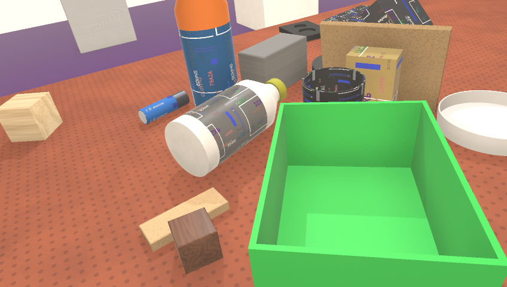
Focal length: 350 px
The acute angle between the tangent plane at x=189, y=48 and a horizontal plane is 90°.
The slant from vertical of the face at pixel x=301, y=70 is 0°.
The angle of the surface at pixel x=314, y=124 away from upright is 0°.
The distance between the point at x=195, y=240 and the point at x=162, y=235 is 4.7 centimetres.
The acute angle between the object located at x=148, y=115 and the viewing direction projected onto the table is 48°.
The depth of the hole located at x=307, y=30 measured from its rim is 0.5 centimetres.
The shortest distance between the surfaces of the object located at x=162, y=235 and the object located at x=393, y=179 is 4.3 centimetres.
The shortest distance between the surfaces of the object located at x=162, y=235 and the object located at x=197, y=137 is 1.8 centimetres.
